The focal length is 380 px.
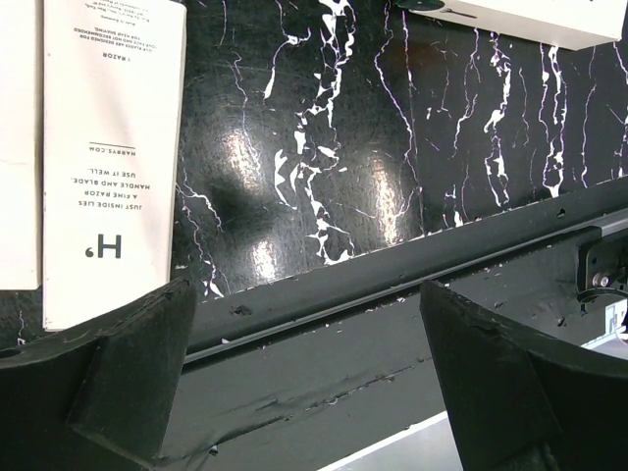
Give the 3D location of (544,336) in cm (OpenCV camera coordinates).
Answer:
(5.5, 2.3, 9.1)

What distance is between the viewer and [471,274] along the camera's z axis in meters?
0.32

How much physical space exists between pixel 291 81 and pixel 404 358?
22.4 cm

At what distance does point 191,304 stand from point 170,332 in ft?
0.08

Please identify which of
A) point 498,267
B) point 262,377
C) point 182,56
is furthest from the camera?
point 498,267

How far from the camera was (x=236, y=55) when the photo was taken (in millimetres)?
223

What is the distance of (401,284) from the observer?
30.6cm

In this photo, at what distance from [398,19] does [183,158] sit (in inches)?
6.63

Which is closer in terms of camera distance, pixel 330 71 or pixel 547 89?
pixel 330 71

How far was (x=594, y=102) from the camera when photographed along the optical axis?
328mm

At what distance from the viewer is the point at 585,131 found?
33.1 cm

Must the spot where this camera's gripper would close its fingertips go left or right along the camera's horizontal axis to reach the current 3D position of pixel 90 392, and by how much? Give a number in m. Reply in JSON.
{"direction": "left", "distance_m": 0.044}

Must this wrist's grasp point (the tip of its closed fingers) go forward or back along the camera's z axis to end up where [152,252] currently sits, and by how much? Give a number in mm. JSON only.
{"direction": "forward", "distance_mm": 48}

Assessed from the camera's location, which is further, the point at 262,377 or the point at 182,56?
the point at 262,377

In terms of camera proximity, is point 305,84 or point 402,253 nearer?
point 305,84

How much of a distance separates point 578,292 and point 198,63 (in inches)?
15.19

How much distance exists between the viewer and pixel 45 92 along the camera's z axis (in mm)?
167

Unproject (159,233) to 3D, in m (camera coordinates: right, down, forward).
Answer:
(-0.080, -0.003, 0.196)

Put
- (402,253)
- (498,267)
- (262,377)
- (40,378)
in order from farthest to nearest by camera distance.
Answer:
(498,267) → (402,253) → (262,377) → (40,378)

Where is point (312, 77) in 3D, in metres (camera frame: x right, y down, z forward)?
(-0.002, -0.102, 0.241)

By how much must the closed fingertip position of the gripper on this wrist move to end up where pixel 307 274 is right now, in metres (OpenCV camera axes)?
(-0.004, 0.006, 0.123)

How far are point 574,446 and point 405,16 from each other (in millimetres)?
264

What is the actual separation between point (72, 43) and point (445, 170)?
0.24 m

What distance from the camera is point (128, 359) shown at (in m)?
0.09

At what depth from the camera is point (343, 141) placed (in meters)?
0.26

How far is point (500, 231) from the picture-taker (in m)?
0.34

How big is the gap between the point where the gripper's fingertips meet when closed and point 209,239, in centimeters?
11.3
